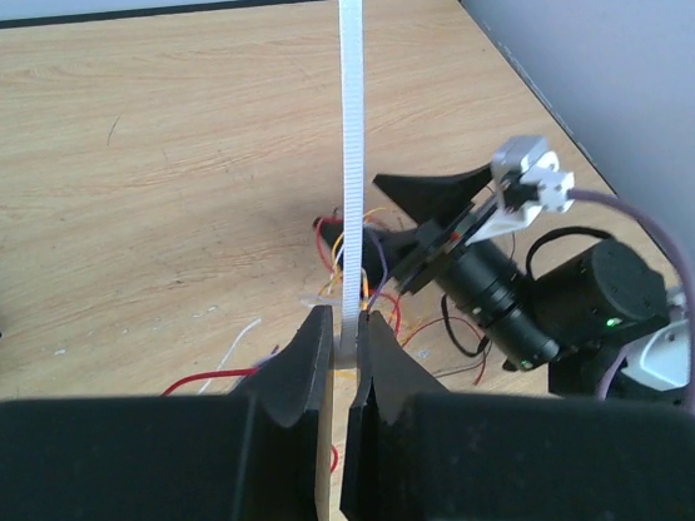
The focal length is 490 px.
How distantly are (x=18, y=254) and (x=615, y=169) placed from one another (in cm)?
84.8

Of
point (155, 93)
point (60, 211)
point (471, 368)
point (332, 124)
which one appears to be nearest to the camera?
point (60, 211)

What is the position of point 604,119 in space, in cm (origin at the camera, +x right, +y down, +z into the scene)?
(42.2, -23.2, 80.4)

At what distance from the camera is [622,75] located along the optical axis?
0.756 metres

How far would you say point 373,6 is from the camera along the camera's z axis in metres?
0.781

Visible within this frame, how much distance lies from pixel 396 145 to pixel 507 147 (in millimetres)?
329

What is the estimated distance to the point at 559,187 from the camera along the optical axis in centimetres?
29.1

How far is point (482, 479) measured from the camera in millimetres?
32

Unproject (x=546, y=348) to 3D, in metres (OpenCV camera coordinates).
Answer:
(0.148, 0.066, 0.363)

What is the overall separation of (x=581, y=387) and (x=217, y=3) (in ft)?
2.226

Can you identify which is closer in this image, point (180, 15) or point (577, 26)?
point (180, 15)

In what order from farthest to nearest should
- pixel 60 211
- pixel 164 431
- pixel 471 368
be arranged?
pixel 471 368
pixel 60 211
pixel 164 431

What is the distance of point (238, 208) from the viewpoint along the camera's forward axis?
532 millimetres

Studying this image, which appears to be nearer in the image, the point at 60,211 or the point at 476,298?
the point at 476,298

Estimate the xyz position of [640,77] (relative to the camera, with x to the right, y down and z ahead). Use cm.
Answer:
(44.2, -27.7, 73.7)

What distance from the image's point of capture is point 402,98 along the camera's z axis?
69.9 centimetres

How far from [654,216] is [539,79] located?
0.307 metres

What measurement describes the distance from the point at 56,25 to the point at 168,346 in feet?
1.365

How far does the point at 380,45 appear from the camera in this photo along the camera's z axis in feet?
2.425

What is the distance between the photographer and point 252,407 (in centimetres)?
4.1

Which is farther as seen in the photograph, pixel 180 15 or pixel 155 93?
pixel 180 15

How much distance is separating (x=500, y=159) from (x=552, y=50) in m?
0.641

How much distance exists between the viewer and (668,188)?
2.486 feet
